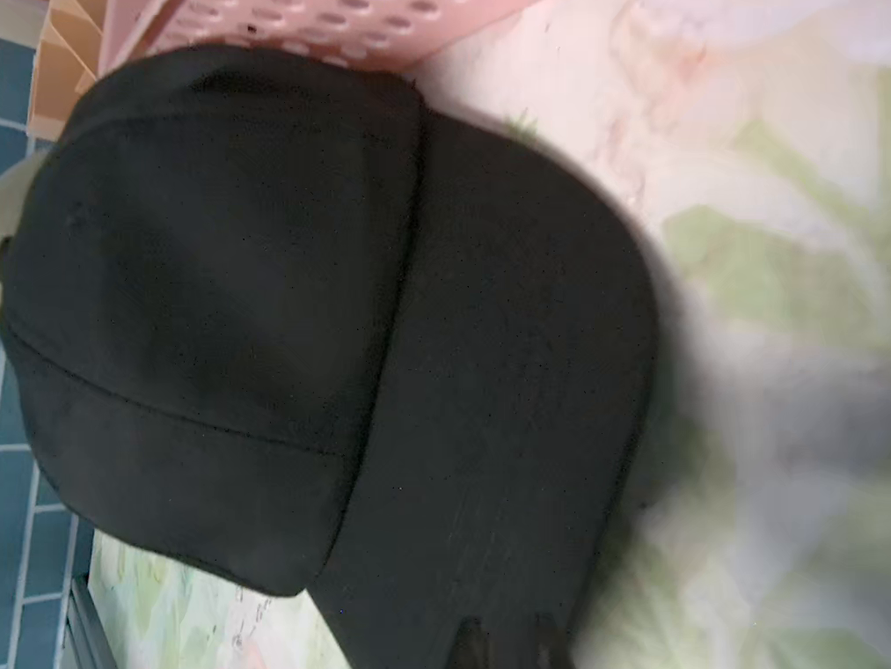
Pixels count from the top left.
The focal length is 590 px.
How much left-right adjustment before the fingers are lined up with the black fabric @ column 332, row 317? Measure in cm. For the black fabric @ column 332, row 317: 4.3 centimeters to the left.
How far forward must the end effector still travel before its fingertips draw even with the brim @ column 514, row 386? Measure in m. Estimated 0.057 meters.
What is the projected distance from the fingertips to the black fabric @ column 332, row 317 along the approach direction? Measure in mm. 78 millimeters or so.
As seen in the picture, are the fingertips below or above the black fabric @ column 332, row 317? The fingertips appear below the black fabric @ column 332, row 317 in the picture.
